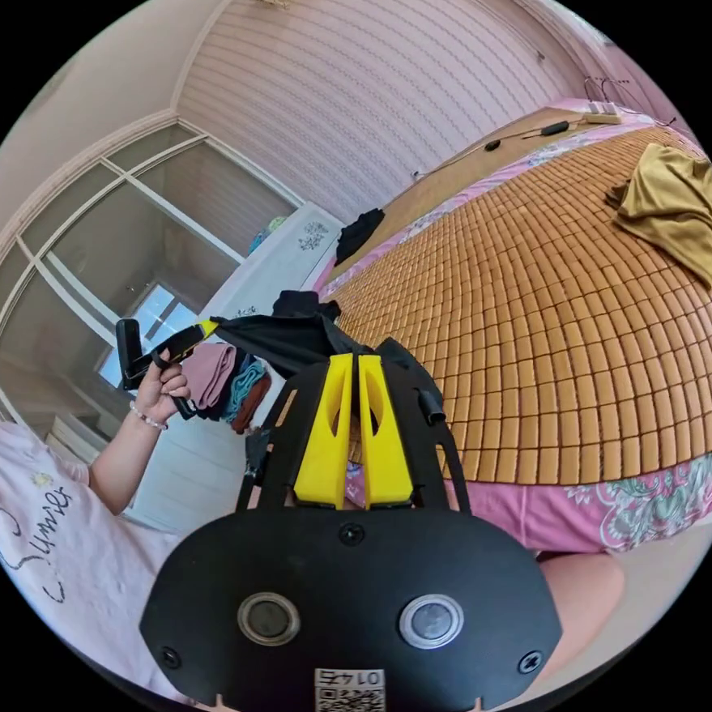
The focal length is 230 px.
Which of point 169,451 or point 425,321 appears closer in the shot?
point 425,321

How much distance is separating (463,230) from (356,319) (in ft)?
1.393

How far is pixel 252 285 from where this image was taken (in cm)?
130.2

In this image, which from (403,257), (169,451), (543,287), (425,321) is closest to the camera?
(543,287)

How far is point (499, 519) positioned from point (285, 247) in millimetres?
1765

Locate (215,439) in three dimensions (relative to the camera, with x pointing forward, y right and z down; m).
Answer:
(1.111, -0.806, 0.481)

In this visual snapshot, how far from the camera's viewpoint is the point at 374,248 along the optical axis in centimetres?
109.6

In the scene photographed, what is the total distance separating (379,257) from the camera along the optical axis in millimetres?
943

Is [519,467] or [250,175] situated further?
[250,175]

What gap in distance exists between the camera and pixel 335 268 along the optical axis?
4.948 feet

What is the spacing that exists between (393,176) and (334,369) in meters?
1.954

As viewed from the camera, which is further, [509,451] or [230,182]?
[230,182]

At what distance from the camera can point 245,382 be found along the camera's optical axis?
0.759m

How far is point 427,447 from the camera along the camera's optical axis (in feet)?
0.228

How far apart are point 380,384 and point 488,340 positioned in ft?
0.978

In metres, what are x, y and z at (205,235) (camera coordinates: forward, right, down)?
(1.225, -1.032, -0.829)

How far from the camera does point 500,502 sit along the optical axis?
7.36 inches

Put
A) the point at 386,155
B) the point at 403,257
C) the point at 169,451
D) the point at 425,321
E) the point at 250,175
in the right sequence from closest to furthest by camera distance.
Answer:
the point at 425,321
the point at 403,257
the point at 169,451
the point at 386,155
the point at 250,175

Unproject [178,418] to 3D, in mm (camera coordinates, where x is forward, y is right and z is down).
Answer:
(1005, -985, 348)

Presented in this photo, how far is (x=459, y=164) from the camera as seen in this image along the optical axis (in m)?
0.931

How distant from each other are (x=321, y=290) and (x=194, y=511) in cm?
156.9

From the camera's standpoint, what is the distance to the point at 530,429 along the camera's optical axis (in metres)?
0.204

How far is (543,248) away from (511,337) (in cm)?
20.5
